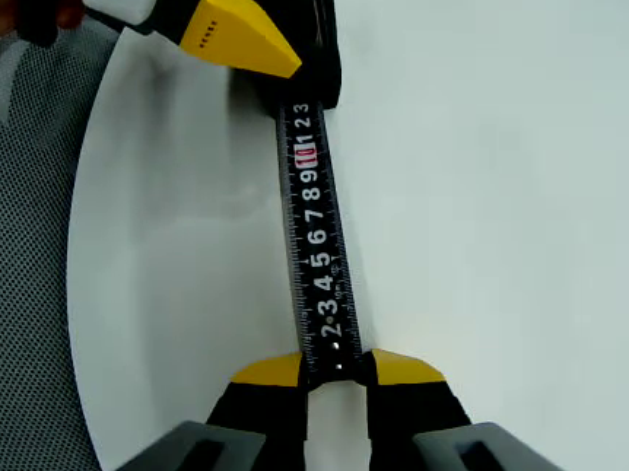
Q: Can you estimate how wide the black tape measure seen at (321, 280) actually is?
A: 2.3 centimetres
